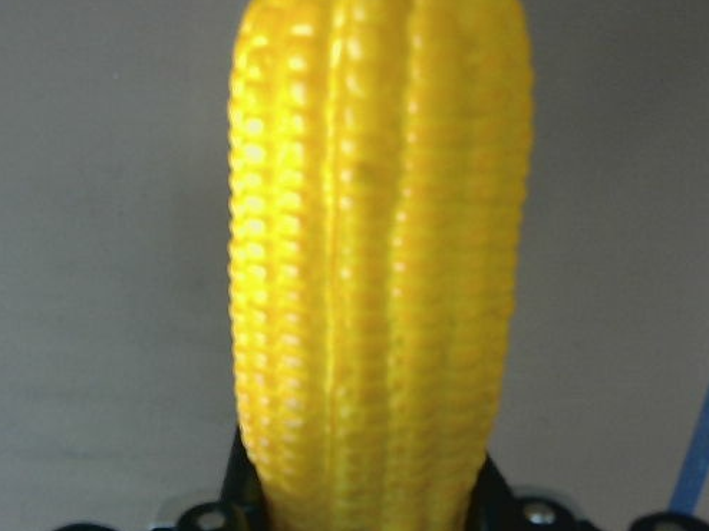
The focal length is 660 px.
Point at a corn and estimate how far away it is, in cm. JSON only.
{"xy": [379, 105], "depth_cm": 9.4}
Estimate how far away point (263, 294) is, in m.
0.108
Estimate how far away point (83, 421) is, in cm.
20.0
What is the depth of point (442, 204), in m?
0.099
